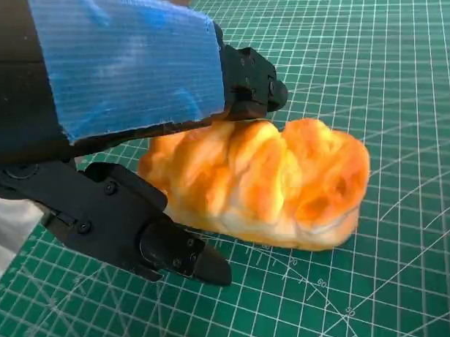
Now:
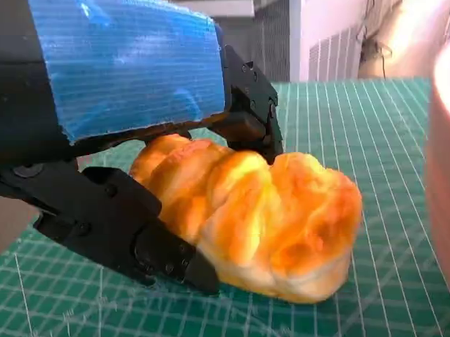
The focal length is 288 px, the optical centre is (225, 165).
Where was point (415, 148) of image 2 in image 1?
out of view
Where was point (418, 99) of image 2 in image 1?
out of view
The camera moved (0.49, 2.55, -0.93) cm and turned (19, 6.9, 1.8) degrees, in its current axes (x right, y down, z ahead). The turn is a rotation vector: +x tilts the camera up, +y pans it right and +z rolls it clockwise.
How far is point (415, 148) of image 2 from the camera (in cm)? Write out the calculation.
In image 1: out of view, so can't triangulate
Depth ≈ 20.2 cm
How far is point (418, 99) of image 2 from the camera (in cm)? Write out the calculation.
In image 1: out of view, so can't triangulate
Depth ≈ 25.8 cm
